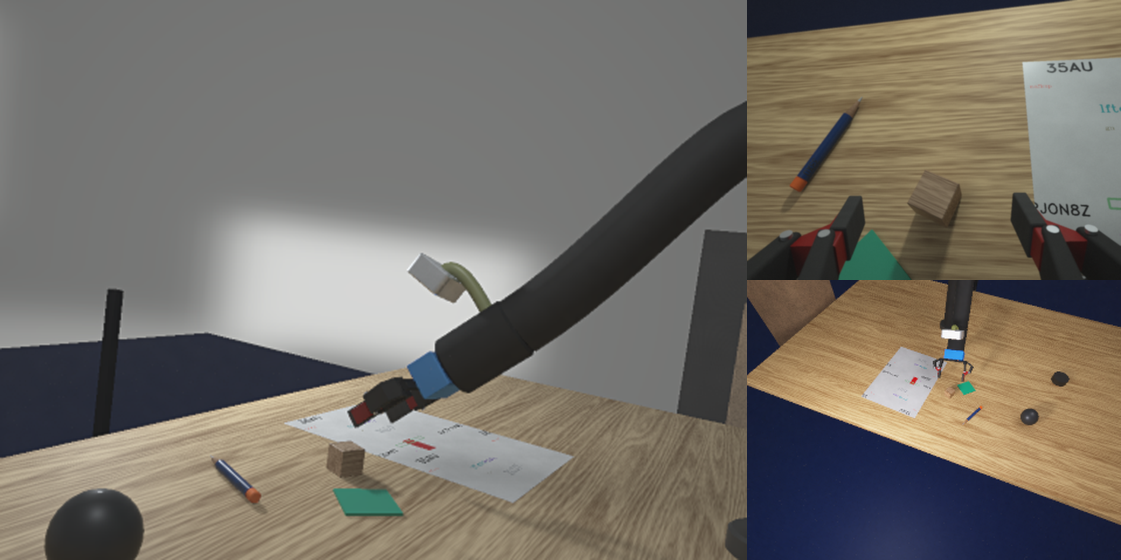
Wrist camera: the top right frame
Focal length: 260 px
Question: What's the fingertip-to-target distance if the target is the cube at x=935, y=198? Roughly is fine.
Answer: 4 cm.

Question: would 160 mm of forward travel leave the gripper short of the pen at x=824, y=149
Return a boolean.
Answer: False

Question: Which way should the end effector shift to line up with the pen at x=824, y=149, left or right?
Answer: Left.

